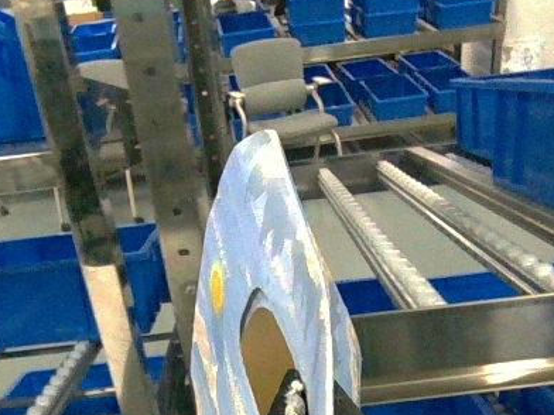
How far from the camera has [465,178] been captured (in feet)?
3.49

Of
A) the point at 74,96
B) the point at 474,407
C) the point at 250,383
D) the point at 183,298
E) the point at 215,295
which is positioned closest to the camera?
the point at 250,383

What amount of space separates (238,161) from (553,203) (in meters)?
0.76

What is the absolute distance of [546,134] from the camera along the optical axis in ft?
2.63

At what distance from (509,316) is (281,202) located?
0.51 metres

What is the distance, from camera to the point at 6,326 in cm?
108.0

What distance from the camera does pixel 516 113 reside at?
34.71 inches

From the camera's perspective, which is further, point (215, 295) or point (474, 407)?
point (474, 407)

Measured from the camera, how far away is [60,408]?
860mm

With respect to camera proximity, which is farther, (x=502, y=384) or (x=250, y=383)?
(x=502, y=384)

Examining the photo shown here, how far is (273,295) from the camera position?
108 millimetres

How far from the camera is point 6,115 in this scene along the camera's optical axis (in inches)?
27.45

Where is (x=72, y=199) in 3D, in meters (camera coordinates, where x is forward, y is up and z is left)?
(0.556, 0.008, 0.202)

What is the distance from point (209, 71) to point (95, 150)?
2.010 feet

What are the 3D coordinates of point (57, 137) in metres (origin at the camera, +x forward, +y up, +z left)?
(0.536, 0.066, 0.207)

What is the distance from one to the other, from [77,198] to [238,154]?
45.4 cm

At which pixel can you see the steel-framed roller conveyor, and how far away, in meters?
[452,227], 0.910 meters

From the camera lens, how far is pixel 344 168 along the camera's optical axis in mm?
1408
